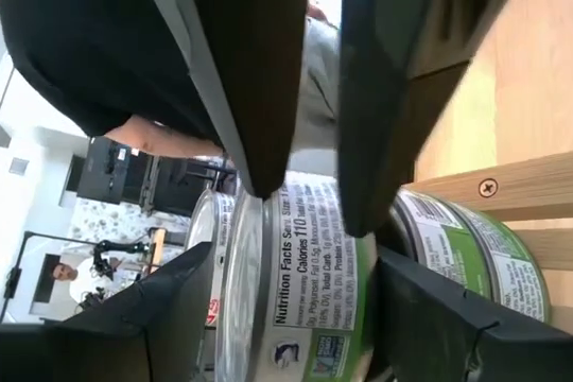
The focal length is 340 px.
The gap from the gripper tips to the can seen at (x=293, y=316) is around 2.7 cm.
